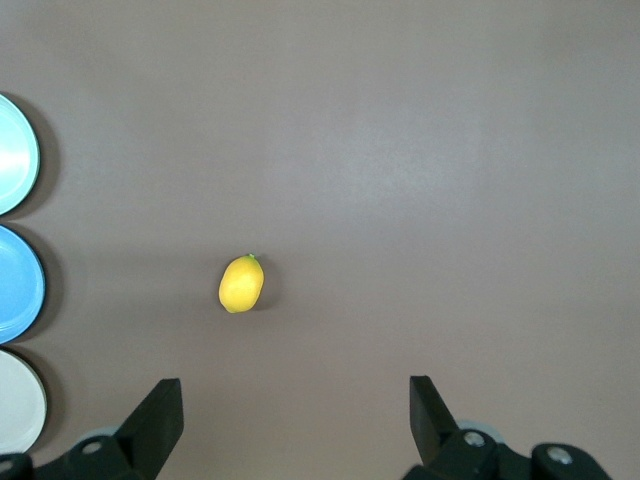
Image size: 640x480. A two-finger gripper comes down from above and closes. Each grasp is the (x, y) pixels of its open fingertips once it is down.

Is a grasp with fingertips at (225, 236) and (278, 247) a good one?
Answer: No

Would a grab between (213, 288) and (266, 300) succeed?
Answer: Yes

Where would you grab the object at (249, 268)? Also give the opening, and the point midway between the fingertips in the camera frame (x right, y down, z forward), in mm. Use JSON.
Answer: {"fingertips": [[218, 274], [267, 292]], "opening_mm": 79, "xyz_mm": [-120, 64, 588]}

